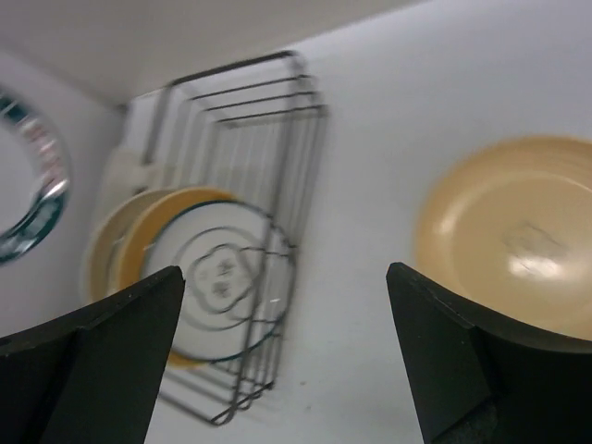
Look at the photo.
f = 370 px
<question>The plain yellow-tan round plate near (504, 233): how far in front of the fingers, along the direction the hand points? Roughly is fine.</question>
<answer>About 13 centimeters.</answer>
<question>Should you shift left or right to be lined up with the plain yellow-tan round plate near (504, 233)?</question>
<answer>I'm going with right.</answer>
